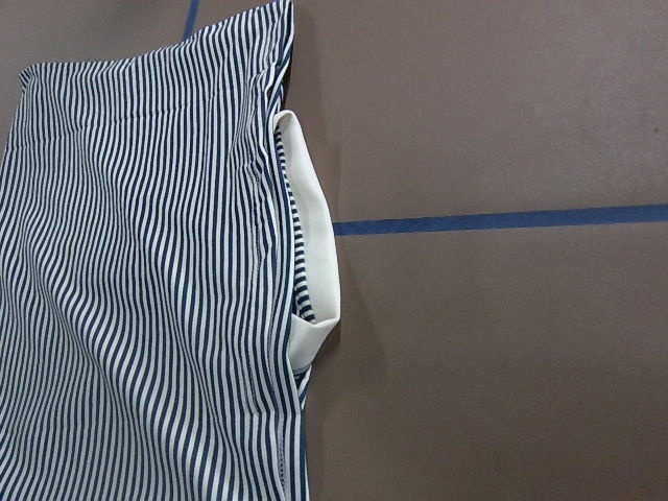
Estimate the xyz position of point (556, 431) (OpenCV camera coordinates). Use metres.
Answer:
(0.113, 0.093, 0.245)

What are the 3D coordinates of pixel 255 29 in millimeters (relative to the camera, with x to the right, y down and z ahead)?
(-67, -184, 406)

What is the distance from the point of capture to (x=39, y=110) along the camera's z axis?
0.485 meters

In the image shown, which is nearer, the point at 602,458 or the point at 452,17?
the point at 602,458

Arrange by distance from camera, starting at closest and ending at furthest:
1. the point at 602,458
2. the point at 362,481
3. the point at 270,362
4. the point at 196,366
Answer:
the point at 602,458 → the point at 362,481 → the point at 270,362 → the point at 196,366

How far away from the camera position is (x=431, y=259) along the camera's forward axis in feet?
0.981

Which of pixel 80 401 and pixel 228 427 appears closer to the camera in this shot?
pixel 228 427

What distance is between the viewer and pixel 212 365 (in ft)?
1.028

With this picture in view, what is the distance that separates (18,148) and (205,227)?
0.265 metres

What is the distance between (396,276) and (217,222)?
141 millimetres

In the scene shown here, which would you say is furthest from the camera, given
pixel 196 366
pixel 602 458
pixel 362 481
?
pixel 196 366

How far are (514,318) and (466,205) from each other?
0.077 meters

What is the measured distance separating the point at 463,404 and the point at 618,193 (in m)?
0.148

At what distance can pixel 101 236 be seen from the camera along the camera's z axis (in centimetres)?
39.8

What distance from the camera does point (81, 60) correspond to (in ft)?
1.643

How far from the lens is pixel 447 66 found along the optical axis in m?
0.344

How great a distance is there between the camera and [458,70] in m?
0.339

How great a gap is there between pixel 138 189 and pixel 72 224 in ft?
0.243

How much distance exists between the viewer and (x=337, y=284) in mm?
305

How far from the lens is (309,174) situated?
341 millimetres

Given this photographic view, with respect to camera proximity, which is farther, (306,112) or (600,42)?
(306,112)

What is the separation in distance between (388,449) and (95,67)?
17.30 inches

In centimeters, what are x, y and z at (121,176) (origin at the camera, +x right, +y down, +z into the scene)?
(-18.0, -6.1, 40.7)
